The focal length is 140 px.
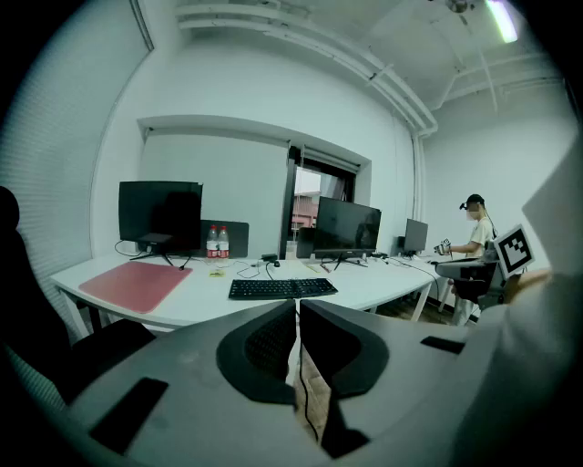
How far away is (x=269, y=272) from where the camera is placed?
2.386 ft

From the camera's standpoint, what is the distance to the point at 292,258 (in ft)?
4.294

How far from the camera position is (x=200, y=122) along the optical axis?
2.476 ft

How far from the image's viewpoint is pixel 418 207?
1.615m

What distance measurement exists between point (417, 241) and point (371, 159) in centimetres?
113.2

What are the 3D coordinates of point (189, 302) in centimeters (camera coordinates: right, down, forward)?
(-34.7, 23.2, 36.8)

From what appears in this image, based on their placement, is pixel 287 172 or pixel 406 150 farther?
pixel 406 150

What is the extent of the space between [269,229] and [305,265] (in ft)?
1.413

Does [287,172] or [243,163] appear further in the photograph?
[287,172]

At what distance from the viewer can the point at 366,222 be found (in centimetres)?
96.5

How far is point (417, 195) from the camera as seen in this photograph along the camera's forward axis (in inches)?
63.39

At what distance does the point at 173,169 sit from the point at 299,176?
1092 millimetres

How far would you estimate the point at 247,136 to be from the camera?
3.108ft

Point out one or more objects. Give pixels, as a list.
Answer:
- person [475,233]

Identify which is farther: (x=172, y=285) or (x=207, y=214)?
(x=207, y=214)

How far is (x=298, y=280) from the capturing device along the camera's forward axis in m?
0.606

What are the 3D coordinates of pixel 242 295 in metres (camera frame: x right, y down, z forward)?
(-0.179, 0.217, 0.444)

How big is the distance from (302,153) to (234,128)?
24.49 inches
